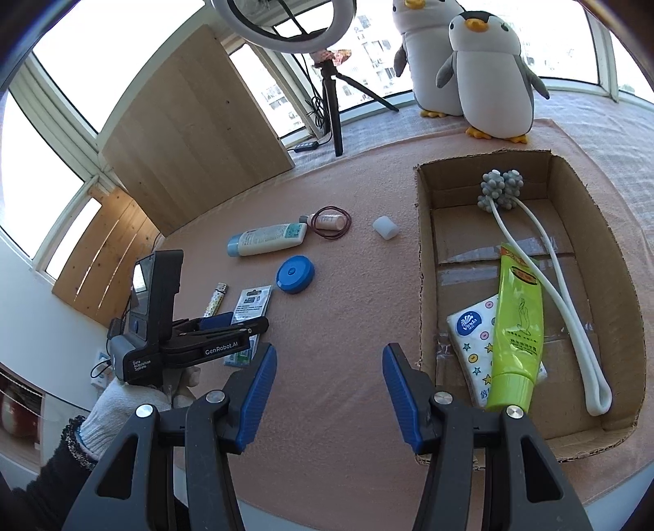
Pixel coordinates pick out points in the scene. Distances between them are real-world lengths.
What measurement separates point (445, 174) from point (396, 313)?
0.502ft

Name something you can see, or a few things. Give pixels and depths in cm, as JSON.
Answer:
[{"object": "green tube", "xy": [517, 327], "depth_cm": 13.2}]

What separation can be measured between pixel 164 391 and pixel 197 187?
55.7 cm

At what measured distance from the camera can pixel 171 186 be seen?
22.64 inches

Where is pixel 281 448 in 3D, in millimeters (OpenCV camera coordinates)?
(-47, 163, 207)

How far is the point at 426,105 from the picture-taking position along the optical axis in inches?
14.77

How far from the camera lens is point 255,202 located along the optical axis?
498 millimetres

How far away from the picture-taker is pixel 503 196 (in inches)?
8.15

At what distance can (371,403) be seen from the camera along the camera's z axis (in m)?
0.197

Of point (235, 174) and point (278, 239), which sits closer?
point (278, 239)

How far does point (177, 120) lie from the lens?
1.388 ft

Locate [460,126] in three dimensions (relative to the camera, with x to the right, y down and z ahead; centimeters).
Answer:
(23.1, -27.4, 33.4)

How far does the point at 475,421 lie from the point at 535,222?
0.726 ft

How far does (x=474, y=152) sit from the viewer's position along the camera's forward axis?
0.288m

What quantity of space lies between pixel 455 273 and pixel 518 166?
0.139 metres

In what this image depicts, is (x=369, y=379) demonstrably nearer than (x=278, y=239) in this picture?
Yes

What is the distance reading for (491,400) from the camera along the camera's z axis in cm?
10.7

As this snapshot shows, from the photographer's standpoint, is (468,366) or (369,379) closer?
(468,366)
